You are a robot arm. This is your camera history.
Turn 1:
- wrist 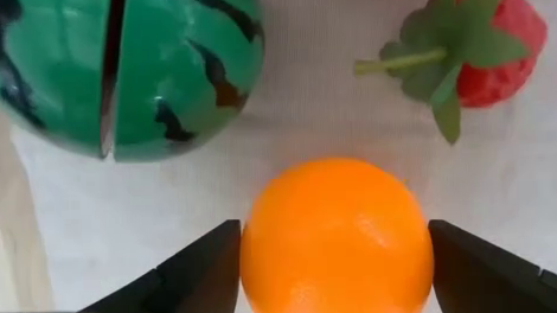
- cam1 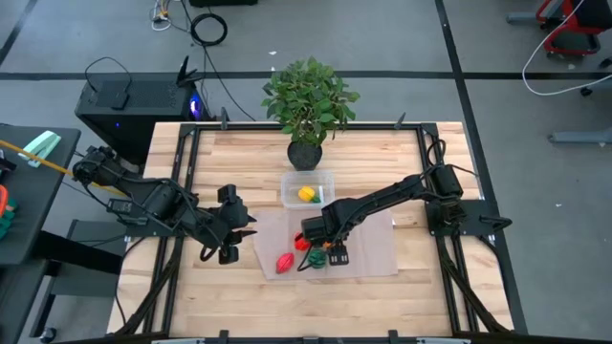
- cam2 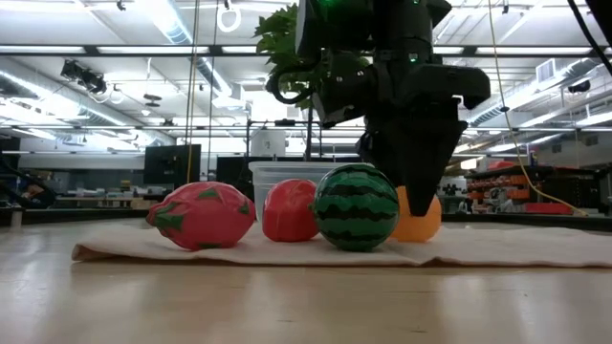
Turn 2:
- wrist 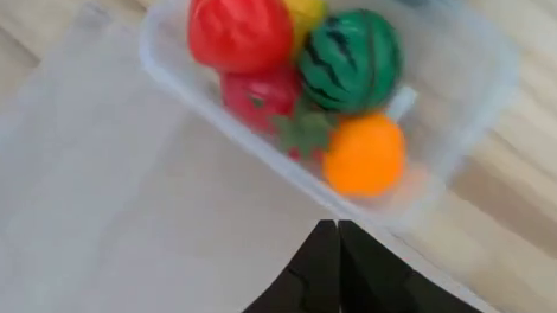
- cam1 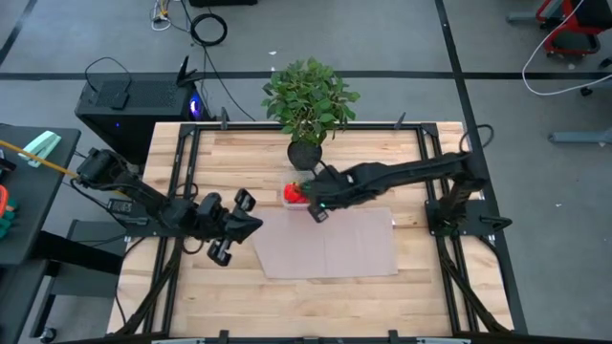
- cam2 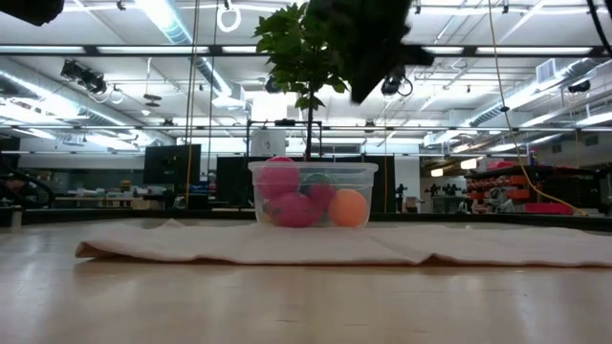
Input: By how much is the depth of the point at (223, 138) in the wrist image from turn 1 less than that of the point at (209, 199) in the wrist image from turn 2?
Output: 5.9 in
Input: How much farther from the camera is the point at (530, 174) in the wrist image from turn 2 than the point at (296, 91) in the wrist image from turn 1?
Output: 5.4 in
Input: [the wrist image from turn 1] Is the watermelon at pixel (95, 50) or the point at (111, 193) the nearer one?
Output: the watermelon at pixel (95, 50)
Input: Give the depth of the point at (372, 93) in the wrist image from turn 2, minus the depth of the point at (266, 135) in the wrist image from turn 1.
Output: 3.1 in
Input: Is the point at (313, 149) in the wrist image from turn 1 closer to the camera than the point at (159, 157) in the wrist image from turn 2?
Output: yes
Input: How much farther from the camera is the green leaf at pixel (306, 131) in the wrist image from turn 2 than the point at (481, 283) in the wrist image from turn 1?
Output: 5.5 in
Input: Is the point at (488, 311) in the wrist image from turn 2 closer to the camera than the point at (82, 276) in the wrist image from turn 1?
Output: no
